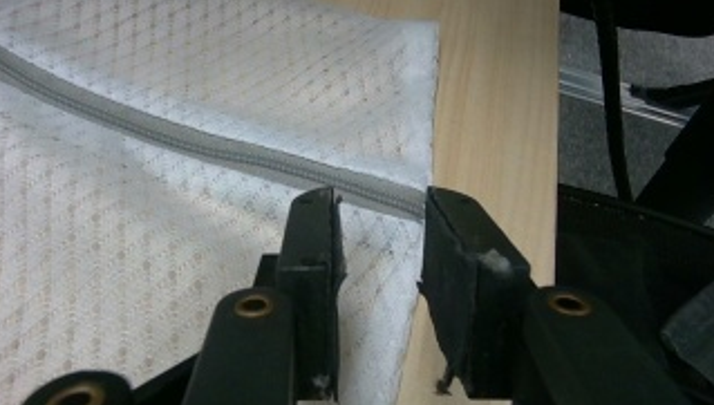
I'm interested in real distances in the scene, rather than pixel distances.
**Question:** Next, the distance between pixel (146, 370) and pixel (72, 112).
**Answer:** around 84 mm

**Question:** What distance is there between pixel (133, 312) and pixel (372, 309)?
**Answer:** around 62 mm

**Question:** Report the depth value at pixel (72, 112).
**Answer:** around 146 mm

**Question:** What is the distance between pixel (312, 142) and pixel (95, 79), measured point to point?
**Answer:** around 73 mm

